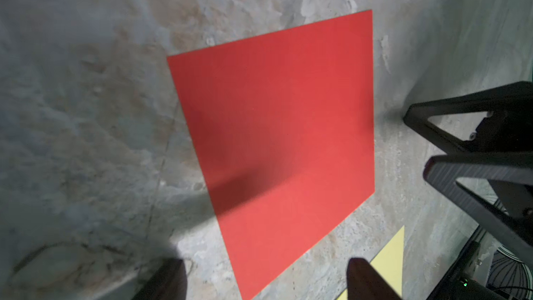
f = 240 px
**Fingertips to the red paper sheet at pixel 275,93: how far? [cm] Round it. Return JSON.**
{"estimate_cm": 7}

